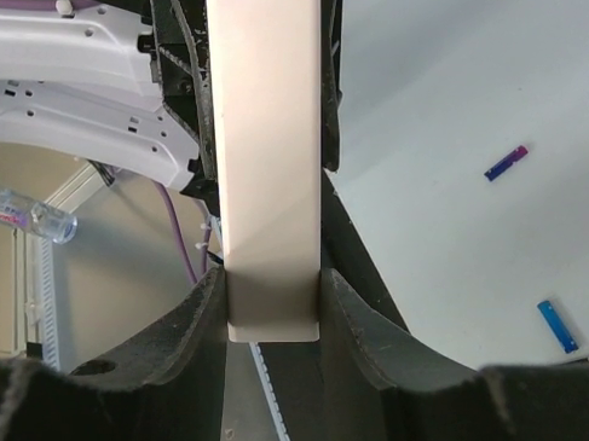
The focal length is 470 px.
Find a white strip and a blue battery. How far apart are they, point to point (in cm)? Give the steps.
White strip: at (264, 18), depth ≈ 11.7 cm
Blue battery: at (552, 317), depth ≈ 38.3 cm
Difference across the image ≈ 26.0 cm
Depth difference = 38.3 − 11.7 = 26.6 cm
Straight-line distance = √(difference across the image² + depth difference²) = √(26.0² + 26.6²) = 37.2 cm
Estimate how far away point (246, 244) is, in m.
0.14
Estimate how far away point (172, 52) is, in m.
0.18
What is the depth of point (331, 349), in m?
0.12
